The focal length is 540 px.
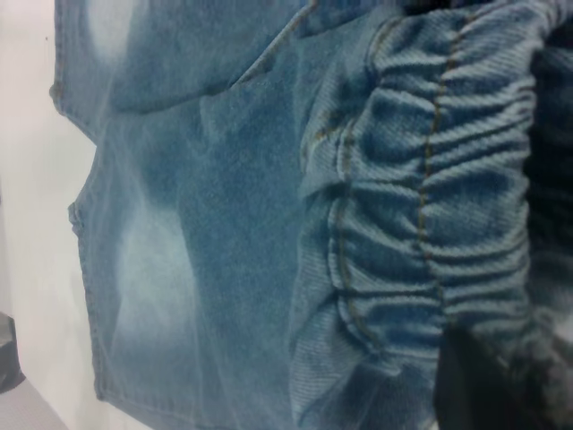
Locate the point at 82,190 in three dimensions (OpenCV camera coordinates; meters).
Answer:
(-0.195, -0.029, 0.539)

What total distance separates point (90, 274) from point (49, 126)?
0.18m

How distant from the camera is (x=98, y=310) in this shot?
1.812ft

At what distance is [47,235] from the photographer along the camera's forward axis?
0.69 meters

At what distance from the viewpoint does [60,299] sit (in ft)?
2.22

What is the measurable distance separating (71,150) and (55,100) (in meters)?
0.05

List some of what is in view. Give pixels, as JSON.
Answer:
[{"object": "ruffled waistband", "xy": [422, 206]}]

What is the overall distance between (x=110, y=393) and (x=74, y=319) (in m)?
0.13

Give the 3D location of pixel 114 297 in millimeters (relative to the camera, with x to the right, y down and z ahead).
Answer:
(-153, 71, 499)

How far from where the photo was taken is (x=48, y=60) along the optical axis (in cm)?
58.2

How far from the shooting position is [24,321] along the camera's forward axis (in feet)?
2.86

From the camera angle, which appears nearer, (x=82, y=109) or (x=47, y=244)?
(x=82, y=109)

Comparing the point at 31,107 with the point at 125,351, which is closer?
the point at 125,351

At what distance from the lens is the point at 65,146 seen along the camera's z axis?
578 millimetres

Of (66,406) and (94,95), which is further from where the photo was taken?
(66,406)

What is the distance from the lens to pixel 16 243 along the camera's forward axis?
848mm

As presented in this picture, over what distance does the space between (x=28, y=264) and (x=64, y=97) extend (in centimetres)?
35.2

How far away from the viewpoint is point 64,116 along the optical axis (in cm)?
55.8
